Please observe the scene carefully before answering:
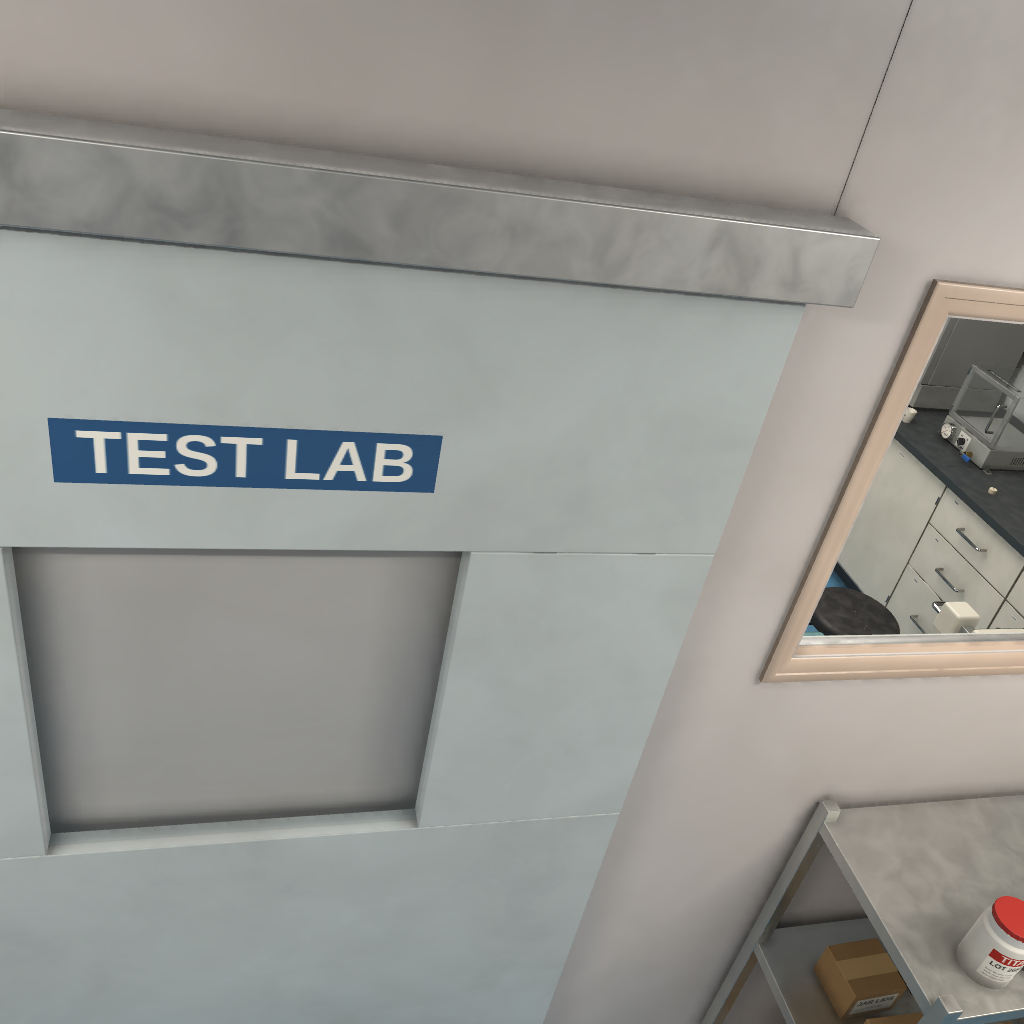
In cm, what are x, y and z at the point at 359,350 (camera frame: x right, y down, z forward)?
(-16.4, -17.4, 101.0)

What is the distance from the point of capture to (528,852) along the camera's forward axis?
1.60m

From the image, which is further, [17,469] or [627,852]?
[627,852]

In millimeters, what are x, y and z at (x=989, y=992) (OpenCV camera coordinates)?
(789, 794, 1550)

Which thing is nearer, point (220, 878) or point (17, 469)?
point (17, 469)

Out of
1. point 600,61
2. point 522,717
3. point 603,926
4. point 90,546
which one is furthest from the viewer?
point 603,926

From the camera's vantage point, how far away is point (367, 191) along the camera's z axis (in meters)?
0.90

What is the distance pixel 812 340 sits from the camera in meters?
1.20

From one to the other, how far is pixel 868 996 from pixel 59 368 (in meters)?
1.85

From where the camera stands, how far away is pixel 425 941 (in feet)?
5.53

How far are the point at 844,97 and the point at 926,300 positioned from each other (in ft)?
0.99

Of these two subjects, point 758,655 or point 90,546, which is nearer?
point 90,546

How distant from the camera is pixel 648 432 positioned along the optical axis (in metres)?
1.16

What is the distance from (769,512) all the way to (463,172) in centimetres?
67.4

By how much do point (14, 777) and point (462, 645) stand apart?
0.62 m

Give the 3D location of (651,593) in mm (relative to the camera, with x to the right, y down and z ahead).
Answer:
(196, 114, 1316)

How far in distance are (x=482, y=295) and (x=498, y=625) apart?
47.9 centimetres

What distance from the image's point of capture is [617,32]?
938mm

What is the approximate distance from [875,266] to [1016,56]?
0.26m

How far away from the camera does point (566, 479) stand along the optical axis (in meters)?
1.17

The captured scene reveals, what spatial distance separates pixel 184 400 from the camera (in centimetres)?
99.8

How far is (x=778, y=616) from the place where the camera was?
58.49 inches

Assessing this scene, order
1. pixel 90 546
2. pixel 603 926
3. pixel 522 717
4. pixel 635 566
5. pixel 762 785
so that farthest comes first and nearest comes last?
pixel 603 926 > pixel 762 785 > pixel 522 717 > pixel 635 566 > pixel 90 546
